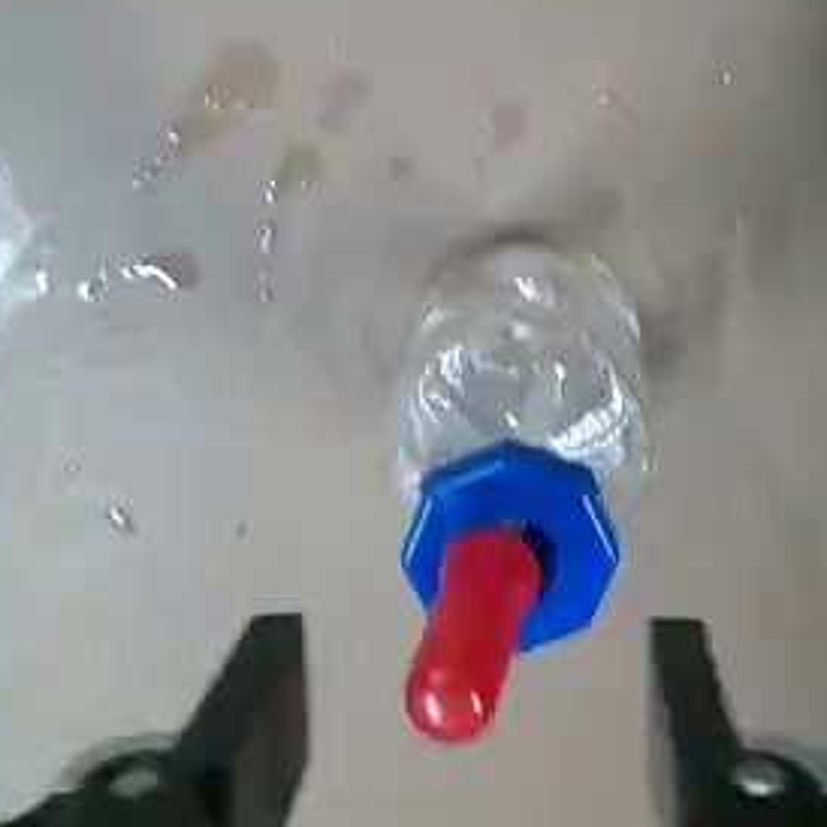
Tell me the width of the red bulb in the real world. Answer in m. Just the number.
0.014
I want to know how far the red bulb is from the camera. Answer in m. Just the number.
0.164
